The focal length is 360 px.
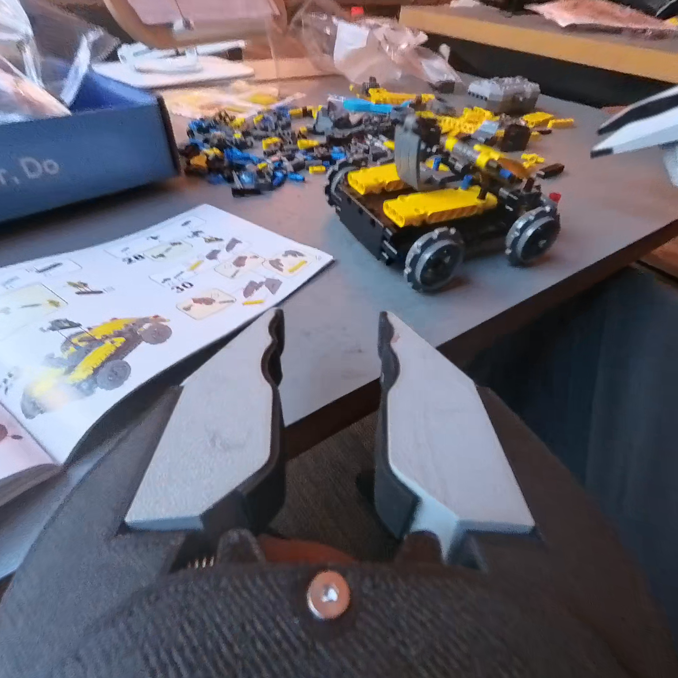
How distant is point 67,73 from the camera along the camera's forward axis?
324 millimetres

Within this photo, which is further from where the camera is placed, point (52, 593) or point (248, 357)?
point (248, 357)

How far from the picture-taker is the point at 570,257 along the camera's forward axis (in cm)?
26.5

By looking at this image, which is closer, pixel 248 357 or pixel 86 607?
pixel 86 607

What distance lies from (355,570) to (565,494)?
0.144ft

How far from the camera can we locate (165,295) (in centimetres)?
19.9

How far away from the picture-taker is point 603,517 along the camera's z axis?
0.208 ft

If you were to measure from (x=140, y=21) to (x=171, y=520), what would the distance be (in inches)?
23.24

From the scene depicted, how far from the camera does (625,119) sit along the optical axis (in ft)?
1.028

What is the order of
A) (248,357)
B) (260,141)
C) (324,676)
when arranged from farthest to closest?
(260,141) > (248,357) > (324,676)

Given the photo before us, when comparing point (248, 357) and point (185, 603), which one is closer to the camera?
point (185, 603)

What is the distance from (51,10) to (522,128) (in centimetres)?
47.1

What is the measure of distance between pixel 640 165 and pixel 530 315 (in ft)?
1.060

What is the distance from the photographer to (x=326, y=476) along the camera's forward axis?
828mm

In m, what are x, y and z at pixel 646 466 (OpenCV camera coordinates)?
(0.193, 0.080, 0.226)

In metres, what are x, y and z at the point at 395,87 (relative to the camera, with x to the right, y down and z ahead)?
(0.094, -0.420, 0.611)

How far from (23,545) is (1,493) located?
0.019 m

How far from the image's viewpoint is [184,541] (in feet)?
0.193

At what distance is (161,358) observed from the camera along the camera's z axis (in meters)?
0.160

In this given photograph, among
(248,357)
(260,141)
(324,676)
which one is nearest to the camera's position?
(324,676)

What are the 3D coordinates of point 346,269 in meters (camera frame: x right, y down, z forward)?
(0.005, -0.046, 0.237)

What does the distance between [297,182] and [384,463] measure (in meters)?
0.309

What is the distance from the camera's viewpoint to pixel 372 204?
0.772ft
